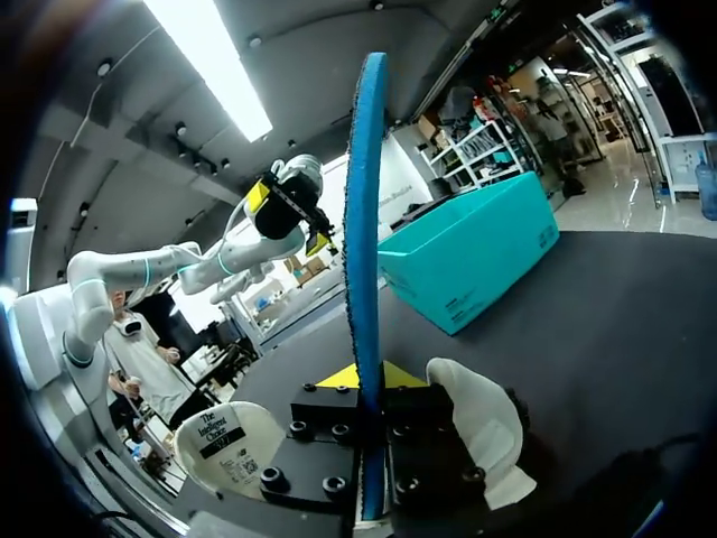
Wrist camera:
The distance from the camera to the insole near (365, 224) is 0.07 m.
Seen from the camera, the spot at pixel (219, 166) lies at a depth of 3.14 m.
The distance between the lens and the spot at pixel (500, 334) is 0.26 m.
